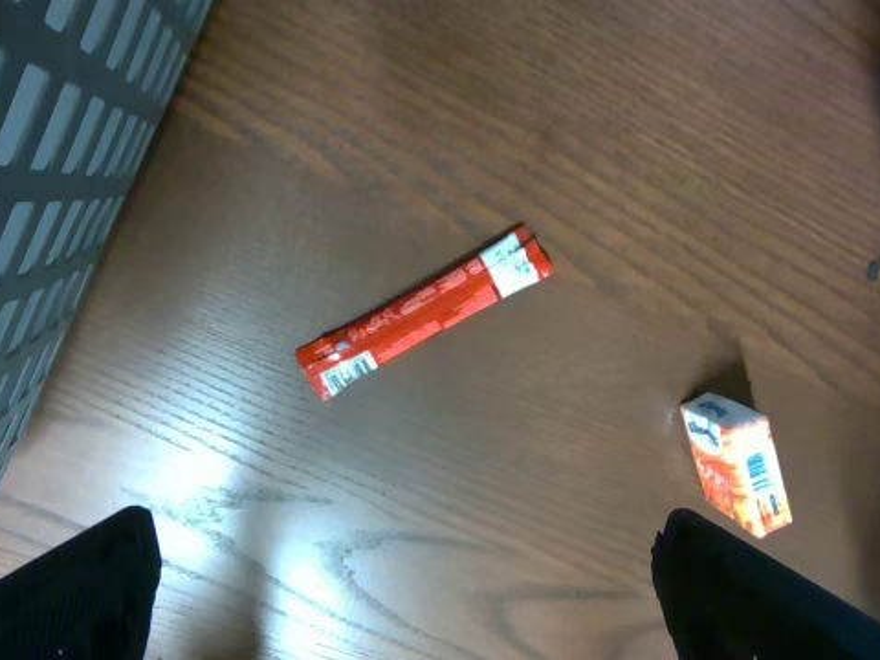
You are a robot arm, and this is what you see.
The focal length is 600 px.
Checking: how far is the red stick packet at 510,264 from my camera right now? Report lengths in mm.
Roughly 353 millimetres.

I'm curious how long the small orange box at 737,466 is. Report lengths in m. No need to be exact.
0.09 metres, roughly.

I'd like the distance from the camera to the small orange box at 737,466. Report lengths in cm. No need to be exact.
The small orange box at 737,466 sits about 34 centimetres away.

